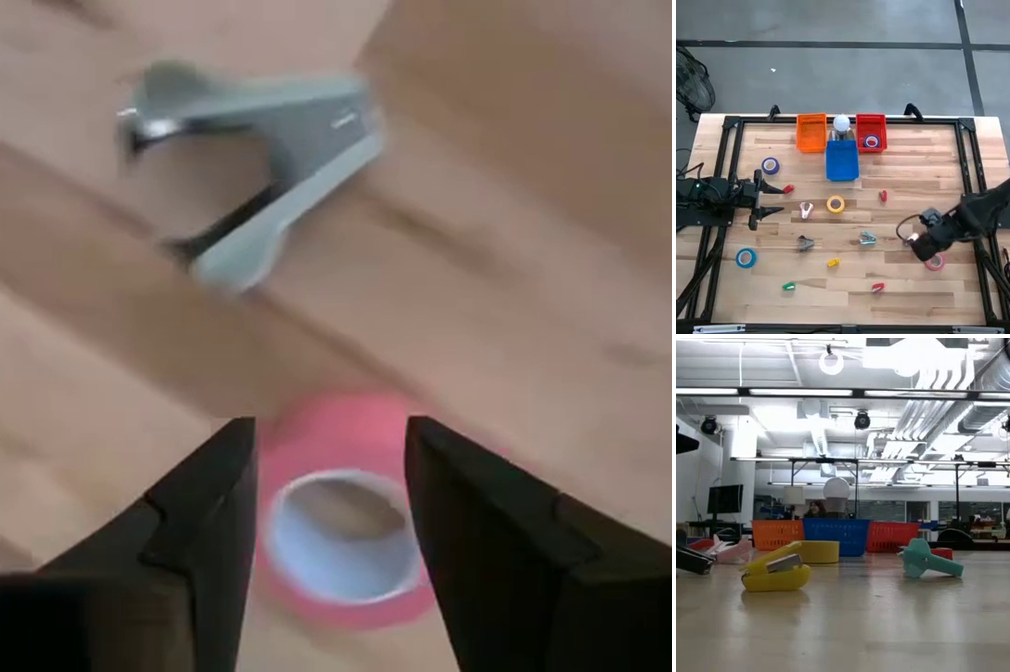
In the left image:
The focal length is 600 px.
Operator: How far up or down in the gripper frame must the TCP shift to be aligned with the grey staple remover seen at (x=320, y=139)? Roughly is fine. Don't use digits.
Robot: five centimetres up
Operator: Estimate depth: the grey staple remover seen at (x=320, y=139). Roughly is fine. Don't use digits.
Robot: fifteen centimetres
